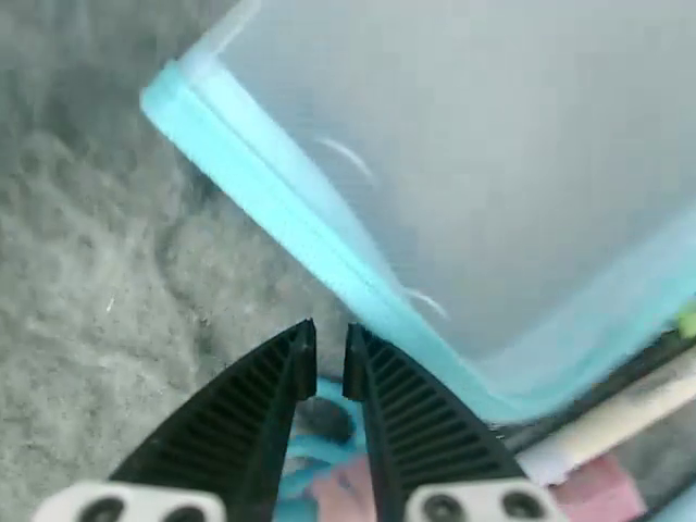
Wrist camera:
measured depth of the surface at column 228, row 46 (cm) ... 12.0
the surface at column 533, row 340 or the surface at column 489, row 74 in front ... surface at column 489, row 74
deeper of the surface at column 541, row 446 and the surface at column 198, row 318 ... surface at column 541, row 446
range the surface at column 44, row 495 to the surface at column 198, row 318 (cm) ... 7.8
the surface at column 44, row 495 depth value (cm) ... 15.2
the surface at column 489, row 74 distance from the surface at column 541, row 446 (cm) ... 11.8
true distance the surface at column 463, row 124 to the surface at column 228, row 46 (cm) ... 6.2
